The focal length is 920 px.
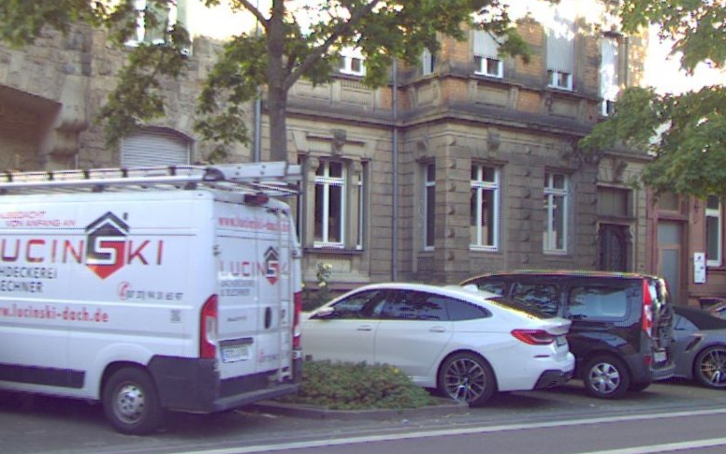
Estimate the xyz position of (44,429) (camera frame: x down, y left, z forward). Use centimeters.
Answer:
(193, 316, 874)

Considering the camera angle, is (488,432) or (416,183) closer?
(488,432)

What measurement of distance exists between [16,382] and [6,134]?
8.17 m

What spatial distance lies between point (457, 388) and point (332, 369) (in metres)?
1.88

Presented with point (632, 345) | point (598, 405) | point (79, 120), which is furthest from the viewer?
point (79, 120)

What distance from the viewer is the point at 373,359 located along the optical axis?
11.8 m

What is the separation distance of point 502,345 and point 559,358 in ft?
2.81

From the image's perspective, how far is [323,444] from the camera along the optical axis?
28.4ft

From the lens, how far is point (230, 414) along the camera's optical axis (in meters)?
10.1

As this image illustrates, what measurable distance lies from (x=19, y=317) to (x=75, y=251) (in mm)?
1017

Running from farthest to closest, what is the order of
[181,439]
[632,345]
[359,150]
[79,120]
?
[359,150], [79,120], [632,345], [181,439]

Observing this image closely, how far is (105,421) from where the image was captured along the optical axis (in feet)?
30.4

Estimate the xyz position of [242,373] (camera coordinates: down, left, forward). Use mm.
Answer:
(1476, 1263, 9486)

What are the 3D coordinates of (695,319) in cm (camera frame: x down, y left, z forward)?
(154, -555, 1640)

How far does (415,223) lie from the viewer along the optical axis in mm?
21966

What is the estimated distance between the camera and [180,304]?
879 centimetres

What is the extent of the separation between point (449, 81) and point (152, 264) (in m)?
13.4

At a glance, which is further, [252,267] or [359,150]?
[359,150]

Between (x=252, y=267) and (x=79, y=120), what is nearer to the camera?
(x=252, y=267)

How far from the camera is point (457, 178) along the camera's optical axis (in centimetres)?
2138

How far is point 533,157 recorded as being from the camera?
23.0 meters

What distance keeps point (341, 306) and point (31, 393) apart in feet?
15.1

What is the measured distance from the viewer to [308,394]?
1084 centimetres
